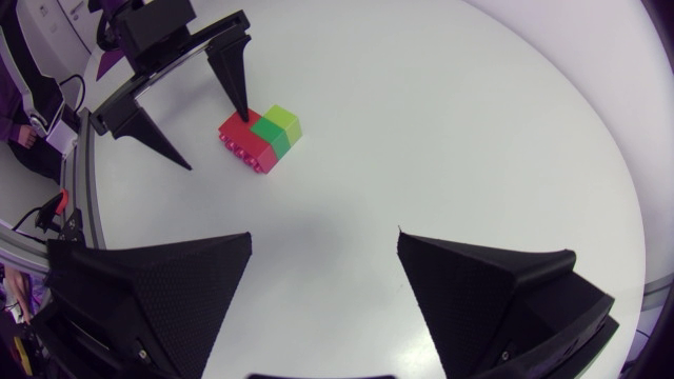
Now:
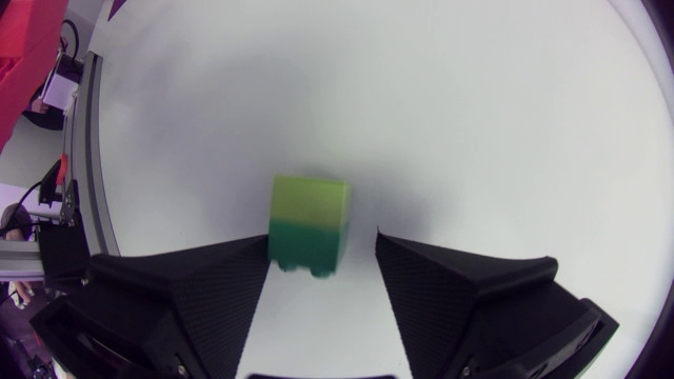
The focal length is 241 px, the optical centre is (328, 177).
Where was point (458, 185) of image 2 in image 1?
[339, 206]
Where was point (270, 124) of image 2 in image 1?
[227, 178]
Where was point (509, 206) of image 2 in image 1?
[379, 216]
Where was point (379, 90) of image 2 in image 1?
[290, 155]
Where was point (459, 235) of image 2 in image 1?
[343, 236]
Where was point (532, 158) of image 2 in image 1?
[397, 183]
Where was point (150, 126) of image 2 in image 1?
[144, 177]
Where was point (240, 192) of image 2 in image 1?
[208, 219]
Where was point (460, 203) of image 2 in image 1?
[341, 217]
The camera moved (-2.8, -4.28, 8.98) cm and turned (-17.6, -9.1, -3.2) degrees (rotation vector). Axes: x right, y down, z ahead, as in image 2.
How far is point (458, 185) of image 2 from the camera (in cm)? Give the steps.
Same point in image 1: (339, 206)
Lens distortion: too large to triangulate
Depth ≈ 12.0 cm
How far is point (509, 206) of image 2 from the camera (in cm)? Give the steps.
Same point in image 1: (379, 216)
Lens distortion: too large to triangulate
Depth ≈ 11.2 cm
